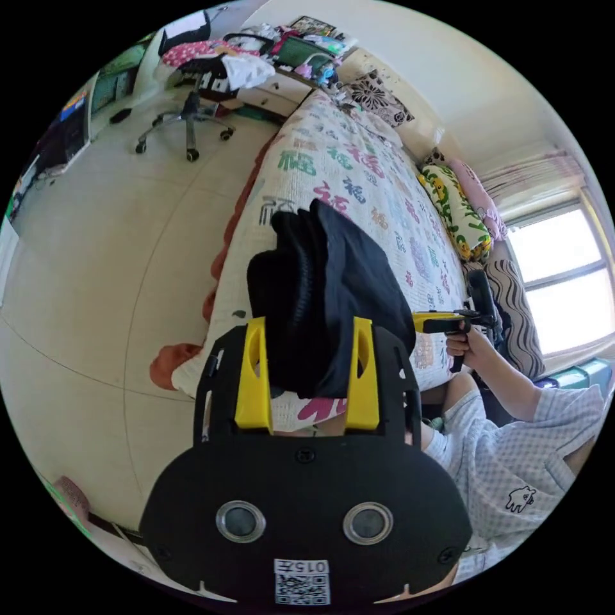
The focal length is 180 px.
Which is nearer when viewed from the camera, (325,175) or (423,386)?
(325,175)

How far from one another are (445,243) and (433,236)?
13.61 inches

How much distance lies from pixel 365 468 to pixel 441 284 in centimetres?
91.8

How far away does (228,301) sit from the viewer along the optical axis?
25.0 cm

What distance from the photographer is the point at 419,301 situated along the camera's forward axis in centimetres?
53.5

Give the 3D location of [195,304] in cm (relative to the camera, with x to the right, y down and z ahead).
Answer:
(-47.3, -3.9, 65.7)

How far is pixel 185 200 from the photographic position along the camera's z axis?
2.190ft

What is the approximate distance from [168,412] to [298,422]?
0.647 m

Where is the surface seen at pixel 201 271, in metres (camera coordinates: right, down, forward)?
(-0.471, -0.183, 0.686)

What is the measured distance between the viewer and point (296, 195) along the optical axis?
1.083 ft

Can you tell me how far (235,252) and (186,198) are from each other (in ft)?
2.634

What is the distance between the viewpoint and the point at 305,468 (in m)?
0.042

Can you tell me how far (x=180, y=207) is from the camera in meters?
0.656

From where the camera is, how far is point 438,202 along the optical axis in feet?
3.983

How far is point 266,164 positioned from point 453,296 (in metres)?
1.077

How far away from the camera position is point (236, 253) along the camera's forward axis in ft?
0.907

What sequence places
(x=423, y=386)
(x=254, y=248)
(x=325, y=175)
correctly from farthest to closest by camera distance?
(x=423, y=386), (x=325, y=175), (x=254, y=248)

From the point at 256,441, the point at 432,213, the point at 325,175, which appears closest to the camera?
the point at 256,441

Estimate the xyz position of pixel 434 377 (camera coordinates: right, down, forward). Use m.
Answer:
(0.453, 0.229, 0.537)

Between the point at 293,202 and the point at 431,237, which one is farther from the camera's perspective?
the point at 431,237

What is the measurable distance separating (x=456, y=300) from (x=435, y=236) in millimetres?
399

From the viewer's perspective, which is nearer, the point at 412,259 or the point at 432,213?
the point at 412,259

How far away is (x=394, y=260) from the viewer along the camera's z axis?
49.3cm
